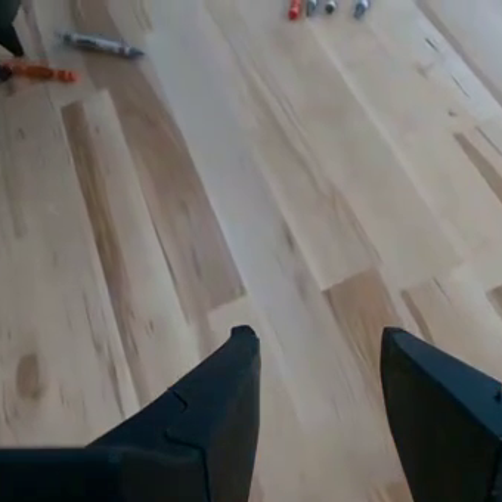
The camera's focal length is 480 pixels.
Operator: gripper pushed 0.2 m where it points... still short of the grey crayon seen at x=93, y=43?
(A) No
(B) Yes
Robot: (B)
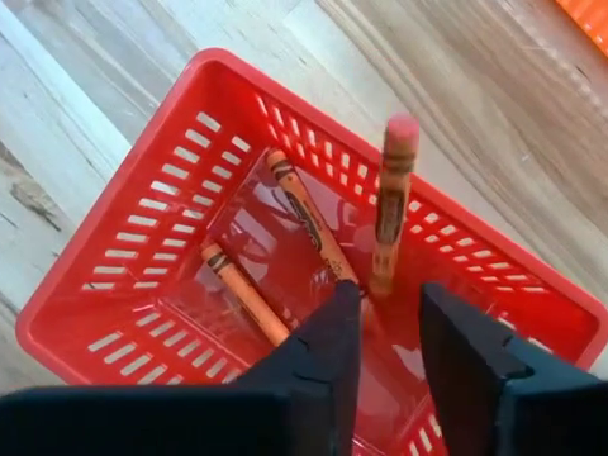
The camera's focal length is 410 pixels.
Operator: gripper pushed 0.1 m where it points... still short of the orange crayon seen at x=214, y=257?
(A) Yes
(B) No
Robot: (B)
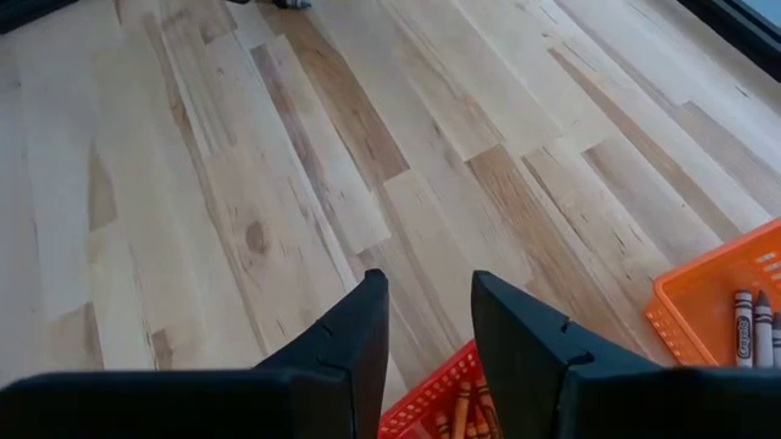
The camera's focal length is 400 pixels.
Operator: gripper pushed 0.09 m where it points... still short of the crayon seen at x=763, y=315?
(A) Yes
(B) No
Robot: (A)
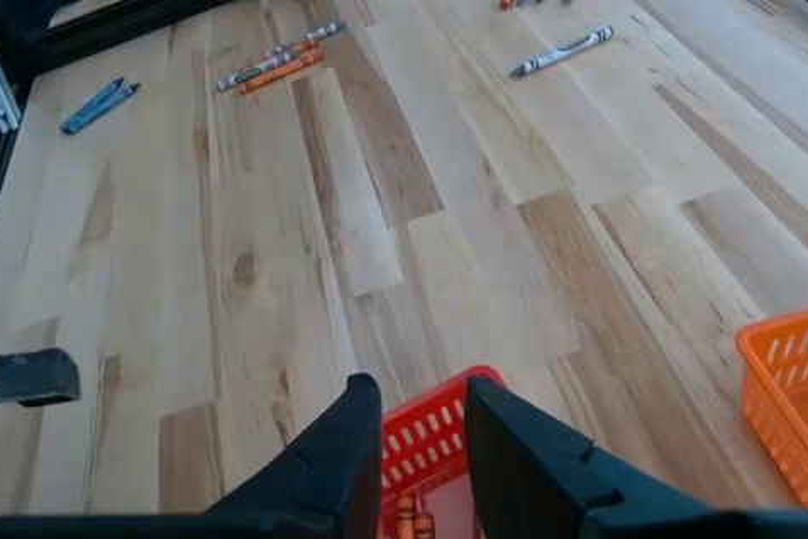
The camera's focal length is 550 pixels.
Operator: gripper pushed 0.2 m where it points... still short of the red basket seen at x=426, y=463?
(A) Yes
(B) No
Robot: (B)
